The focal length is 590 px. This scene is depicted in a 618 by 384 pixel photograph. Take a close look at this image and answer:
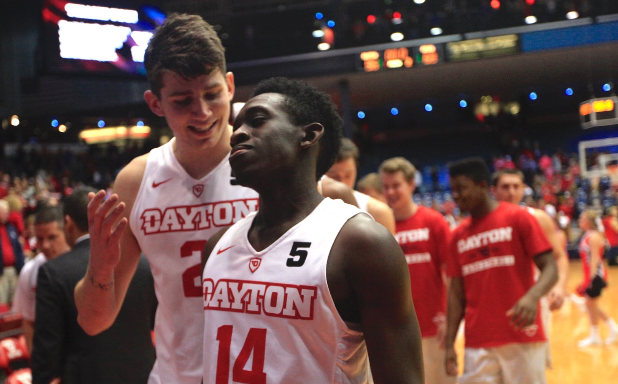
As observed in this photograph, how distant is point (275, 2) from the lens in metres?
20.1

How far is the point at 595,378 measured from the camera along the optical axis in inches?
253

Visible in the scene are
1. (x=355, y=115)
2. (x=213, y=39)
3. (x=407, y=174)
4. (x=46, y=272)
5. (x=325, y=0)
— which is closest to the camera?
(x=213, y=39)

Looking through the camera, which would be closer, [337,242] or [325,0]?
[337,242]

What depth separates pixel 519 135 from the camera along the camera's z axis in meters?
23.5

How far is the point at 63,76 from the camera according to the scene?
9250 mm

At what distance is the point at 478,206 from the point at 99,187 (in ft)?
56.1

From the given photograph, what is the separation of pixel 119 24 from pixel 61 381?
7.62 meters

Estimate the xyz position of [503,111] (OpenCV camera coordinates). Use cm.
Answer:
(778, -321, 2356)

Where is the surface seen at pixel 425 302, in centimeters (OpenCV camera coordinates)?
(94, 89, 476)

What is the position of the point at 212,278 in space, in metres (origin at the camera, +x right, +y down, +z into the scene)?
(-0.27, 0.24, 1.66)

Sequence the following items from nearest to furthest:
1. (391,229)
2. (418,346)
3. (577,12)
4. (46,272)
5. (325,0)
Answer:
(418,346) → (46,272) → (391,229) → (577,12) → (325,0)

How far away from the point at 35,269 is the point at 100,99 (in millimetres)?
15592

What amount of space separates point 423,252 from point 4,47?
18545 millimetres

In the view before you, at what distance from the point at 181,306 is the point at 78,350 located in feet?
4.13

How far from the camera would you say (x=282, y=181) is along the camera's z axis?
164 centimetres

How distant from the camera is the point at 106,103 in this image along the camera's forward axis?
62.0ft

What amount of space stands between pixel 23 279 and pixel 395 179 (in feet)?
10.2

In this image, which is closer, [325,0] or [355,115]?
[325,0]

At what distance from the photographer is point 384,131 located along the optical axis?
24.9 meters

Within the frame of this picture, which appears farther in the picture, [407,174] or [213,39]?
[407,174]

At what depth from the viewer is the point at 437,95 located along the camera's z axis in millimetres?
21125

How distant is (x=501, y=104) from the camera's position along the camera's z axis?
964 inches
